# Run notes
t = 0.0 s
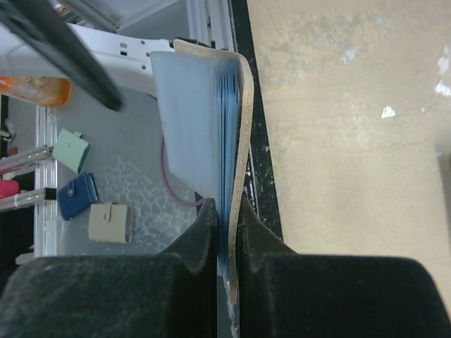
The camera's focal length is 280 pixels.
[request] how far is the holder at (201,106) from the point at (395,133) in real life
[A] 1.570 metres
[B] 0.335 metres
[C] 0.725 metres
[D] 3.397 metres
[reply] B
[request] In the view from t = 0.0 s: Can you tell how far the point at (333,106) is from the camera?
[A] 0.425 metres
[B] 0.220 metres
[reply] A
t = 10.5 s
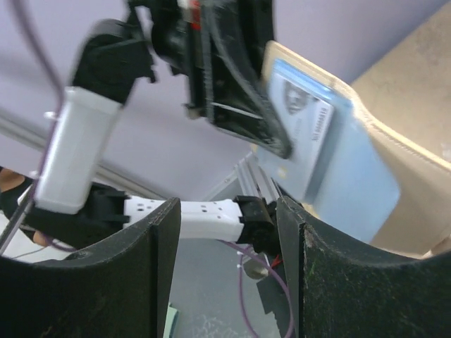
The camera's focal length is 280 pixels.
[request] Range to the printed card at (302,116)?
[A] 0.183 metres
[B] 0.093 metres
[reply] A
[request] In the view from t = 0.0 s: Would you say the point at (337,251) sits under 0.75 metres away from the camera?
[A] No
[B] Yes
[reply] B
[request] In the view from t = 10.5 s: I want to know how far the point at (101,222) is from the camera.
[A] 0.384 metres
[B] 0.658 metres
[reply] A
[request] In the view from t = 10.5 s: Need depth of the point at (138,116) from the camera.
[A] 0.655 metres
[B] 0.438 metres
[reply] A
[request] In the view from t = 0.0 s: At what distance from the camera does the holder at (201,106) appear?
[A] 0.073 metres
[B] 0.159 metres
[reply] B
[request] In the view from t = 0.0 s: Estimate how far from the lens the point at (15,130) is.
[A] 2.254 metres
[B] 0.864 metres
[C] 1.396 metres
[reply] A
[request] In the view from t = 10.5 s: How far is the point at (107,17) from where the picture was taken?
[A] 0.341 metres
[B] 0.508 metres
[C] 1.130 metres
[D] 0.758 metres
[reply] B
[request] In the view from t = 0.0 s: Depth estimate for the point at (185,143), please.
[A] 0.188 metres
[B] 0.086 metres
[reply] A
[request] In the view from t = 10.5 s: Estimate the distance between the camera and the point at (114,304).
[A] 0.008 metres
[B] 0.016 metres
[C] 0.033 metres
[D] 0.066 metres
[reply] D
